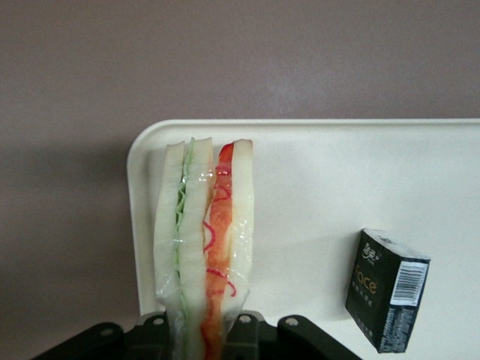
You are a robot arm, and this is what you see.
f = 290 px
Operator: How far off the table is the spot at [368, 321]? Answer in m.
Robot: 0.039 meters
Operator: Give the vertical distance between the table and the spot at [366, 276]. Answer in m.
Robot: 0.026 meters
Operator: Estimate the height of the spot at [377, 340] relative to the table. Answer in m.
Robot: 0.052 meters
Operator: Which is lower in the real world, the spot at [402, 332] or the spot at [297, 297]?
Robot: The spot at [297, 297]
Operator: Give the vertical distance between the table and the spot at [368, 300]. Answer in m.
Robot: 0.034 meters
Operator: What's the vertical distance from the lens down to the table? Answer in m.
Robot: 0.225 meters
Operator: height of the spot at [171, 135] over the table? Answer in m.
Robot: 0.000 meters
